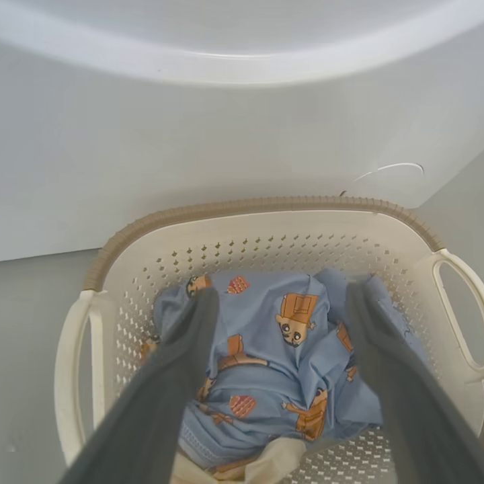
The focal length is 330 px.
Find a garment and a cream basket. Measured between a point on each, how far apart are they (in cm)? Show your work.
Garment: at (284, 390), depth ≈ 25.5 cm
Cream basket: at (305, 234), depth ≈ 30.5 cm
Offset in the image plane ≈ 12.2 cm
Depth offset = 30.5 - 25.5 = 5.0 cm
Total distance = √(offset in the image plane² + depth offset²) = √(12.2² + 5.0²) = 13.2 cm
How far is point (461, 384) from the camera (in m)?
0.260
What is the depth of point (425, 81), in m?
0.227
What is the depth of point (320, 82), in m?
0.208
